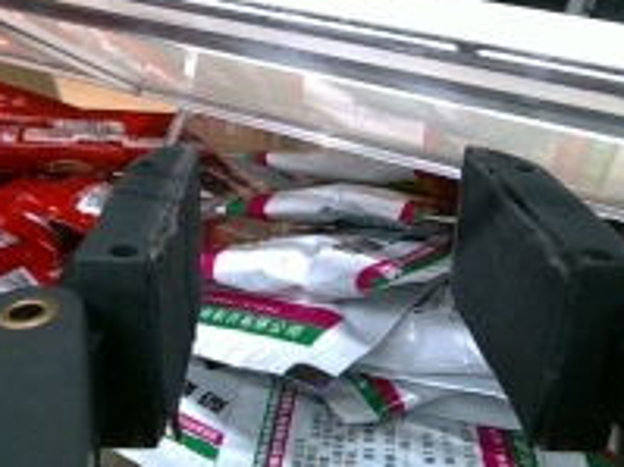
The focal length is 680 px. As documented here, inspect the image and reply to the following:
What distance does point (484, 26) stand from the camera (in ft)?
0.593

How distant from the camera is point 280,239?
0.174 meters

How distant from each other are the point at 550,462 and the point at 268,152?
107 mm

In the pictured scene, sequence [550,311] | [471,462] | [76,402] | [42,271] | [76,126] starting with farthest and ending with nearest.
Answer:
[76,126] → [42,271] → [471,462] → [550,311] → [76,402]

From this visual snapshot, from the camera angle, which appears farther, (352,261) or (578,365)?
(352,261)

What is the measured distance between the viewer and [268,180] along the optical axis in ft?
0.652

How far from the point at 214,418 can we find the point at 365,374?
38 mm

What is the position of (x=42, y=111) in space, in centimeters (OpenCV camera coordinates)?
(-8.8, -4.0, 21.4)

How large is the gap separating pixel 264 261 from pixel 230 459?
0.046 m

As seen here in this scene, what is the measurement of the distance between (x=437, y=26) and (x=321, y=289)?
79 millimetres

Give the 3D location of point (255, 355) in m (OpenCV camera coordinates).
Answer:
(-0.013, 0.027, 0.155)

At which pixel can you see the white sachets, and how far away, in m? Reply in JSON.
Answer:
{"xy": [318, 274], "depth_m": 0.159}

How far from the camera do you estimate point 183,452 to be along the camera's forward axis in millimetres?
158

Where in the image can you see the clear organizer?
(318, 70)

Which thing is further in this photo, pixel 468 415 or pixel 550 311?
pixel 468 415

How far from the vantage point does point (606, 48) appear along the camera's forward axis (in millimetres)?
171

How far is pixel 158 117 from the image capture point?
0.688ft

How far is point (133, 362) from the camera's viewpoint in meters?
0.075

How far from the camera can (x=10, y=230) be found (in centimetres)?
17.1
